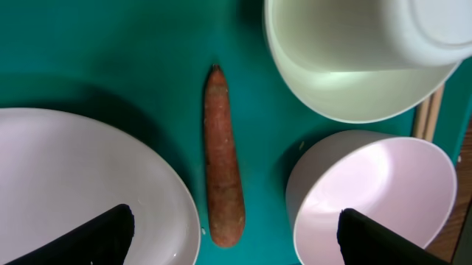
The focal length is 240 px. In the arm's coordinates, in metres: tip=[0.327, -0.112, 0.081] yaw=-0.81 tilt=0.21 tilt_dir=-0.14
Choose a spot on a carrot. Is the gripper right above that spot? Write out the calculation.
Carrot: at (226, 213)
Where the gripper would land: (218, 152)
Offset right in the picture ≈ 0.005 m
Offset up in the picture ≈ -0.043 m
Picture right, in the arm's axes = (cos(yaw), sin(yaw)) = (cos(-0.81), sin(-0.81)) = (0.689, -0.724)
Picture up, in the arm's axes = (-sin(yaw), cos(yaw)) = (0.724, 0.689)
Move = offset right * picture right + offset up * picture up = 0.005 * (0.689, -0.724) + (-0.043) * (0.724, 0.689) = (-0.028, -0.033) m
Goal = tip + move = (0.327, -0.112) + (-0.028, -0.033) = (0.299, -0.145) m
Length of the move = sqrt((-0.028)^2 + (-0.033)^2) = 0.043 m
Lined up (within 0.02 m)? 0.043 >= 0.02, so no
